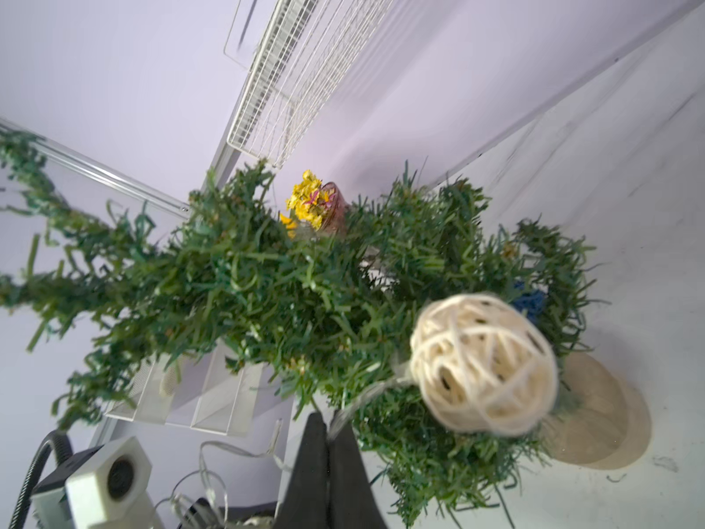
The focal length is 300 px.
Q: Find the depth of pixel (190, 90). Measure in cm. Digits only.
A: 50.9
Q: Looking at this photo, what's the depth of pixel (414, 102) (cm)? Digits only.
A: 51.9
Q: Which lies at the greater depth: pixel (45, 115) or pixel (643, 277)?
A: pixel (45, 115)
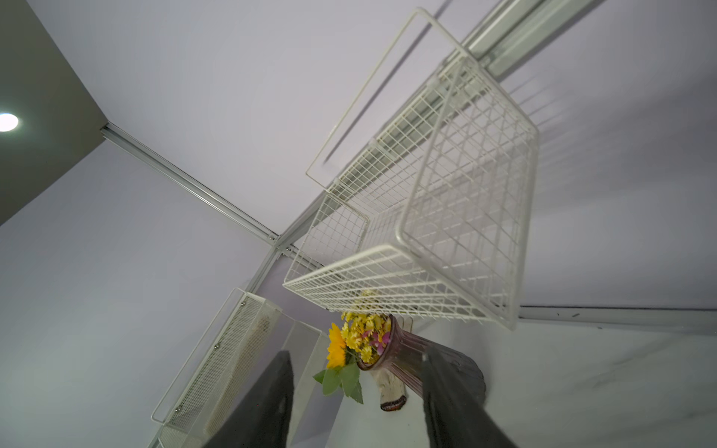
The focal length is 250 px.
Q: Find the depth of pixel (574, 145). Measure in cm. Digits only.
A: 22.4
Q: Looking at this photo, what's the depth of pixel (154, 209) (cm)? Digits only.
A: 69.3
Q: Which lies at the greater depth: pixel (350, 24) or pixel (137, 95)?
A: pixel (137, 95)
